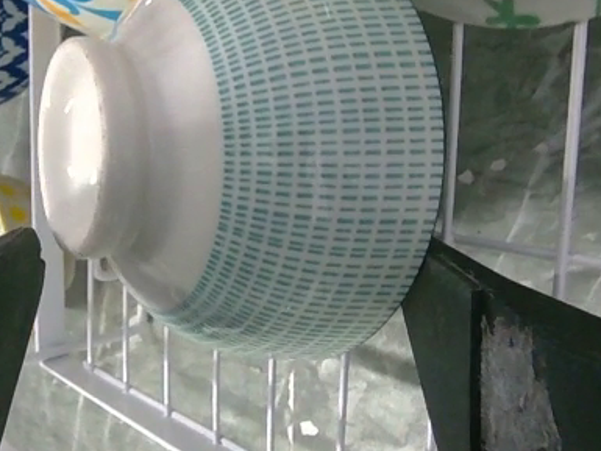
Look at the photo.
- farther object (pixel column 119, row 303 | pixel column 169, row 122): pixel column 119, row 303
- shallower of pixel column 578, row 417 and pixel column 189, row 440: pixel column 578, row 417
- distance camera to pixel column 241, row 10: 0.119 metres
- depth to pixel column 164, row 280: 0.129 metres
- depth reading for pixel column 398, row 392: 0.221 metres
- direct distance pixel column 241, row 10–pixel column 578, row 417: 0.090 metres
